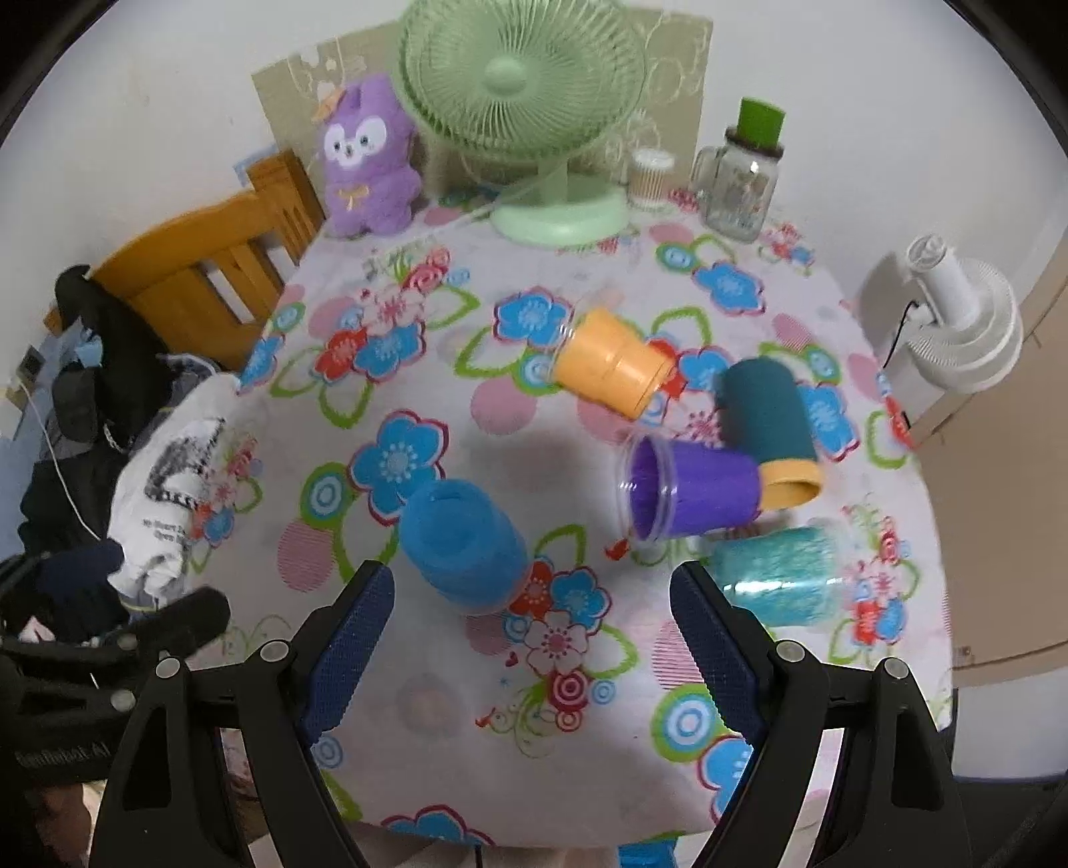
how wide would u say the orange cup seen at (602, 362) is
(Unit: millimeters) about 73 mm
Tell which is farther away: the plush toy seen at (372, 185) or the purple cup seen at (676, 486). the plush toy
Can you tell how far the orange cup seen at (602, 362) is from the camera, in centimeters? about 27.5 cm
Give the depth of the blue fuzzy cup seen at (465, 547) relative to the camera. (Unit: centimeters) about 19.8 cm
